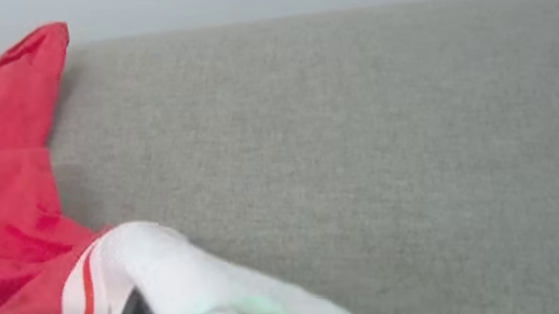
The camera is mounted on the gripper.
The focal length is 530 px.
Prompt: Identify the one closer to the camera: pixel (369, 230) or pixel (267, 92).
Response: Pixel (369, 230).

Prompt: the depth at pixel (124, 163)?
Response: Approximately 292 millimetres.

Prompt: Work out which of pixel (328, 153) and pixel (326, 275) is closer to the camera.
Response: Pixel (326, 275).

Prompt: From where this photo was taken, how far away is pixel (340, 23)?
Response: Approximately 359 millimetres.

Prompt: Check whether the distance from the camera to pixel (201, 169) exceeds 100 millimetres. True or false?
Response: True.

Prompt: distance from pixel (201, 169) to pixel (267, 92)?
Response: Approximately 66 millimetres.

